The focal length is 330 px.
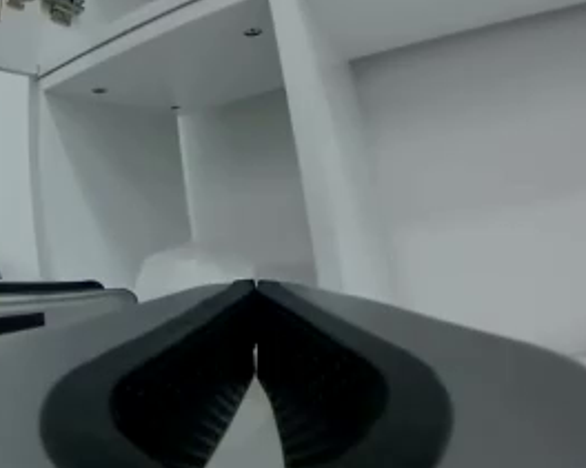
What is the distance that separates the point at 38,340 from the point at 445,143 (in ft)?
1.401

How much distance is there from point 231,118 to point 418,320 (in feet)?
1.421

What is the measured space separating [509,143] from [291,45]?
0.326m

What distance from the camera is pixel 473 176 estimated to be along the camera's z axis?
38.9 cm

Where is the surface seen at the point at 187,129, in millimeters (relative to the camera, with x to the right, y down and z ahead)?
(-164, -157, 486)

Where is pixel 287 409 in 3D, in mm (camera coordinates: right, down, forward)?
(-1, 56, 108)

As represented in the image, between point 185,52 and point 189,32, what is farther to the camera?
point 185,52

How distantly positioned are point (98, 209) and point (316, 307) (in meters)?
0.325

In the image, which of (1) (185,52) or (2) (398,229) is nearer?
(1) (185,52)

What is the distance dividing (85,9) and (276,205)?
367mm

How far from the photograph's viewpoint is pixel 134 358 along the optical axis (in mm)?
69

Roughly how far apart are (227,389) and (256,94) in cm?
39.4

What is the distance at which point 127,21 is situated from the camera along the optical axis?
0.206 metres

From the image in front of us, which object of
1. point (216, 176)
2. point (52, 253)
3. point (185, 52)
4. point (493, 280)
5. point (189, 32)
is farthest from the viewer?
point (216, 176)

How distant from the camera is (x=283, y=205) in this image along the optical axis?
464 millimetres

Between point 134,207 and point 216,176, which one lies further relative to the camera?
point 216,176

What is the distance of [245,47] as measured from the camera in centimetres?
25.5

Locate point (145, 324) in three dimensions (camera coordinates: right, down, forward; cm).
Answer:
(-3.7, 2.5, 8.5)

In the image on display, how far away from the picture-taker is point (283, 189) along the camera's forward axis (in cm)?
45.9

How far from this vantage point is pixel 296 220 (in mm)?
463

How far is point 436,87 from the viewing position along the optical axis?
1.235ft

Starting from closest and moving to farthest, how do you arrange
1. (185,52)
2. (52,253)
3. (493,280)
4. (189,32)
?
(189,32), (185,52), (52,253), (493,280)

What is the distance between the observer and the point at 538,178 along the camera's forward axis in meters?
0.365
